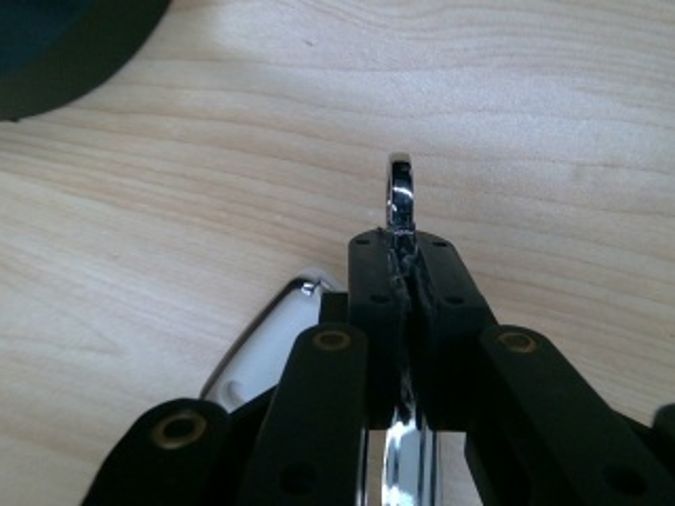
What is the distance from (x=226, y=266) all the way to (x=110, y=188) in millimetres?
50

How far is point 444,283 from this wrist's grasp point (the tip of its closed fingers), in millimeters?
26

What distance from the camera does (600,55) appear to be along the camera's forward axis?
0.15m

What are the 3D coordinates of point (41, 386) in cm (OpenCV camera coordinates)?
(-10.7, 4.9, 17.1)

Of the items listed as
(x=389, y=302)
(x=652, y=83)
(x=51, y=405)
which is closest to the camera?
(x=389, y=302)

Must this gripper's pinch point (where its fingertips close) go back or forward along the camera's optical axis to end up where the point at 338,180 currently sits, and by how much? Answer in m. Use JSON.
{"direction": "forward", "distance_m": 0.048}

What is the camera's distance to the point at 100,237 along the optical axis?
168 millimetres

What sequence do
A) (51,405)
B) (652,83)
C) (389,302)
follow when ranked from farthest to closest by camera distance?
(51,405) → (652,83) → (389,302)

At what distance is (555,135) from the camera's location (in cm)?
15.3

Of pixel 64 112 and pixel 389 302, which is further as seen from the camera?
pixel 64 112

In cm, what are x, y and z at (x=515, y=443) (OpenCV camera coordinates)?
(2.4, 2.5, 5.9)

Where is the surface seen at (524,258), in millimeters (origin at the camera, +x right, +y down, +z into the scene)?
(64, 2, 154)

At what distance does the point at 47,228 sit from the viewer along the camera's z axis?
0.17 metres

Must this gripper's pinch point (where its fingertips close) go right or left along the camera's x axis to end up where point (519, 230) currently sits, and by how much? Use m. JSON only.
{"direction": "right", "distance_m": 0.048}

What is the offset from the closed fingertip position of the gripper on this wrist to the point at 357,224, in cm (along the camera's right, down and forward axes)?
(-0.7, -1.6, 4.8)

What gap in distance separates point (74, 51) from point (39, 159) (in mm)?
46

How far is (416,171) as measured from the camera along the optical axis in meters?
0.16

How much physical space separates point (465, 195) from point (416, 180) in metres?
0.02

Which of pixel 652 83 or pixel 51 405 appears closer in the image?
pixel 652 83

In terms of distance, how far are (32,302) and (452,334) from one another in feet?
0.52

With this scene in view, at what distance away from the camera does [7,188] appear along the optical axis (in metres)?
0.17

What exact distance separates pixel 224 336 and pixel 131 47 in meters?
0.11

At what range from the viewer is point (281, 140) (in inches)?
6.36

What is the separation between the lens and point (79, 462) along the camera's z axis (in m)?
0.17

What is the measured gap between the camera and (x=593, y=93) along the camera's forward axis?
0.15 m

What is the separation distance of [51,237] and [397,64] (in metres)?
0.14
